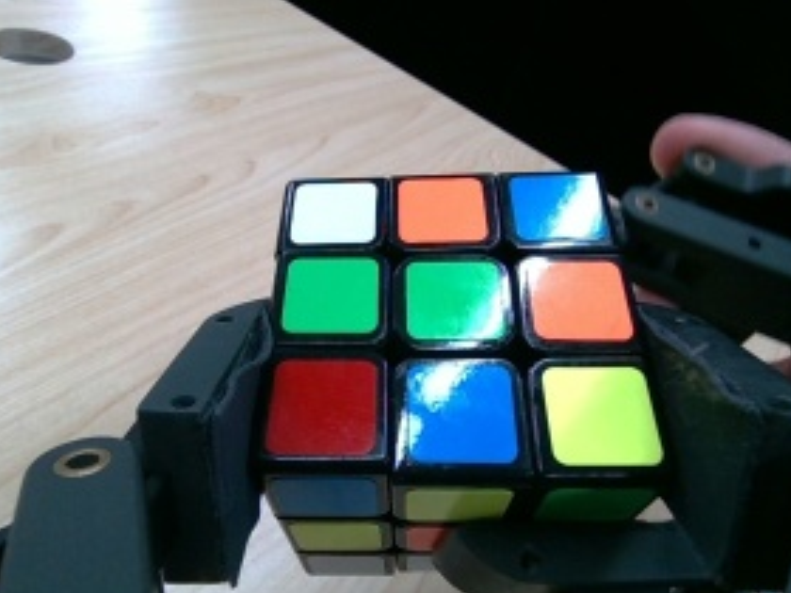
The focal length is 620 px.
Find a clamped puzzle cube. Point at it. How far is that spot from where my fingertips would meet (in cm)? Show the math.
Where the fingertips would meet: at (441, 346), depth ≈ 11.2 cm
Clamped puzzle cube: at (459, 405), depth ≈ 8.7 cm
Ahead = object depth − fingertip depth = 8.7 − 11.2 = -2.5 cm
Right of the fingertips ≈ 0.0 cm
Down from the fingertips ≈ 0.8 cm
Total distance = √(ahead² + right² + down²) = √((-2.5)² + 0.0² + 0.8²) = 2.6 cm
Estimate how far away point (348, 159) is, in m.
0.386
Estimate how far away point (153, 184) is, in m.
0.314
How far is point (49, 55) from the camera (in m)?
0.378
